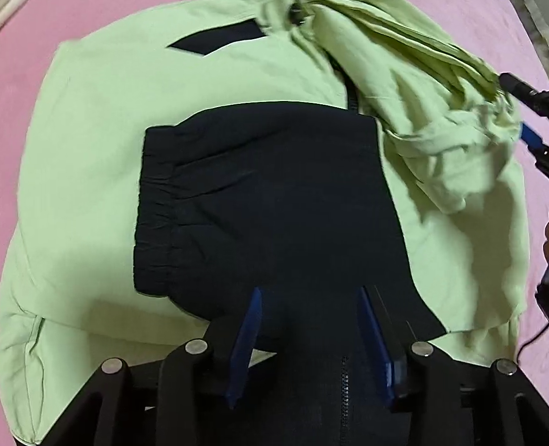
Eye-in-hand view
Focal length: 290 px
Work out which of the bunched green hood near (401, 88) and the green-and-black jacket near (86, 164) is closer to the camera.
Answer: The green-and-black jacket is closer to the camera.
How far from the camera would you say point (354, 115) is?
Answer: I'd say 8.3 inches.
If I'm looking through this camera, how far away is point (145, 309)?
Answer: It's 6.1 inches away.
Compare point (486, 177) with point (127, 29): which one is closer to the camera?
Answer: Point (127, 29) is closest.
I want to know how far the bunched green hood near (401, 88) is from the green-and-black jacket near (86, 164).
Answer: Roughly 10.2 inches.
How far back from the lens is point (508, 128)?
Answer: Depth: 7.7 inches.
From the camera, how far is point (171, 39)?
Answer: About 7.1 inches.
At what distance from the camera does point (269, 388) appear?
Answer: The depth is 6.6 inches.
